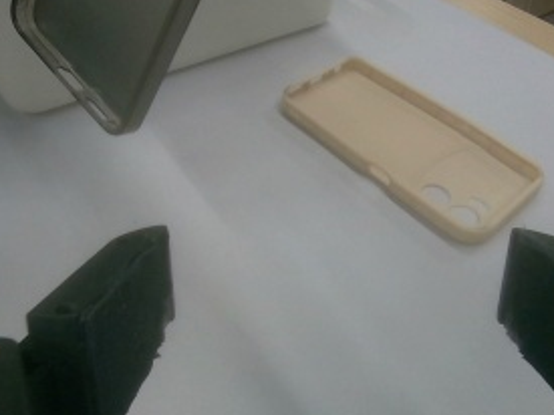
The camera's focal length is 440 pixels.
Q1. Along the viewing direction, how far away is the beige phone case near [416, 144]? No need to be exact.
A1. 0.29 m

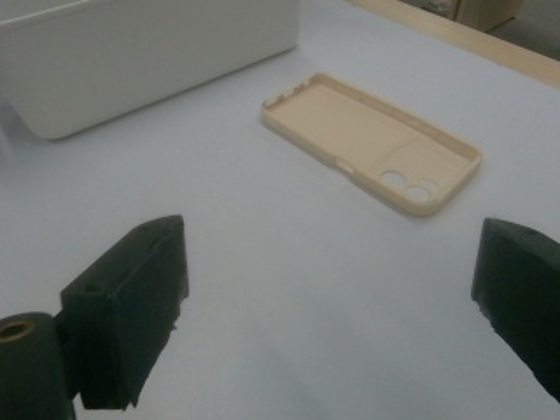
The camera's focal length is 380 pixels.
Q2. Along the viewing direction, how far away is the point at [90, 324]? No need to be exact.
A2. 0.07 m

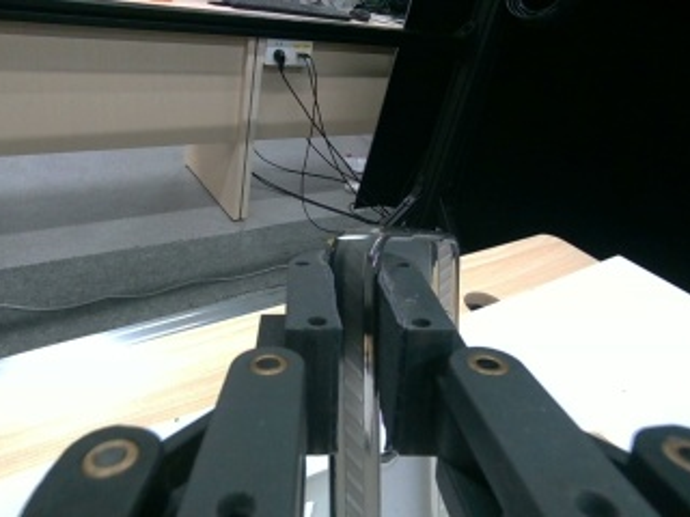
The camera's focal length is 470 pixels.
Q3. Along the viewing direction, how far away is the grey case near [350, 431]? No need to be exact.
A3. 0.10 m

